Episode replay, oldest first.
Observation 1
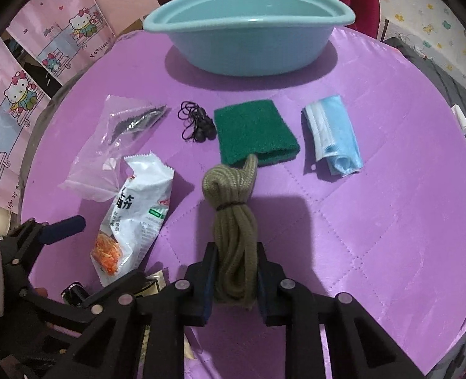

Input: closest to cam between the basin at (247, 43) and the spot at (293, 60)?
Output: the basin at (247, 43)
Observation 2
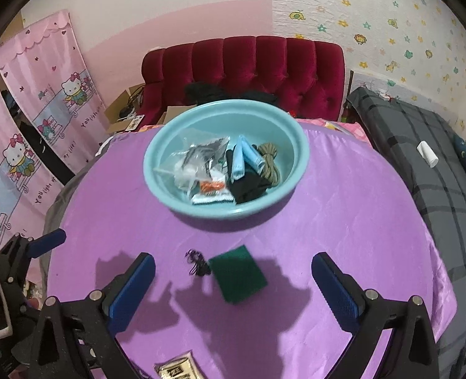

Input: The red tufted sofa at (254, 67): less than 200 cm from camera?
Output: yep
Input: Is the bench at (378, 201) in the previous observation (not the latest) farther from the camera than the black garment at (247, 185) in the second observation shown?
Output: nope
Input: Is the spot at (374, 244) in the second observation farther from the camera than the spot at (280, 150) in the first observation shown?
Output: yep
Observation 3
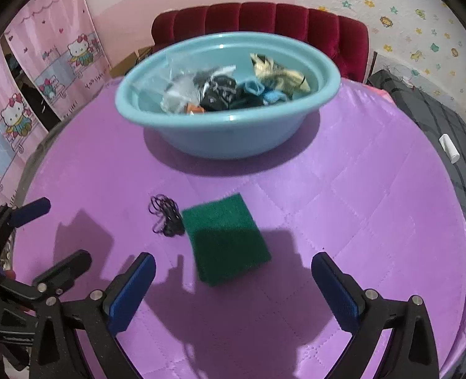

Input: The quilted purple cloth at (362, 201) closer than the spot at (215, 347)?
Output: nope
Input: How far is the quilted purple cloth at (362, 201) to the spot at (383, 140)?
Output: ~12.8 cm
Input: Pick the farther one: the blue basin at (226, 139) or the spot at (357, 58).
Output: the spot at (357, 58)
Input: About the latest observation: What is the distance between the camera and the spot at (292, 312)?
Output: ~13.5 cm
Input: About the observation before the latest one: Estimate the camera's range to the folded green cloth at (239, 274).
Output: ~25.4 cm
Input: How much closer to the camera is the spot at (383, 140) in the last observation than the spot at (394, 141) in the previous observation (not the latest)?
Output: 47.0 cm
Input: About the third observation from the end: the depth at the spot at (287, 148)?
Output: ~15.2 cm
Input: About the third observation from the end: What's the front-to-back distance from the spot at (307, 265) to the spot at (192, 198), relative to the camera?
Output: ~3.3 cm
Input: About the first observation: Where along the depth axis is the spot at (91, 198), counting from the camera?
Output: ~18.0 cm
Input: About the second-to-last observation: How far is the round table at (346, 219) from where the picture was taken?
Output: ~28.6 cm
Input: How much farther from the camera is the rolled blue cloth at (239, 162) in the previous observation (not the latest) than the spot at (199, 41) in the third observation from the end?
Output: 15.5 cm
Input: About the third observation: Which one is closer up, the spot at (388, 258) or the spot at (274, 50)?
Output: the spot at (388, 258)
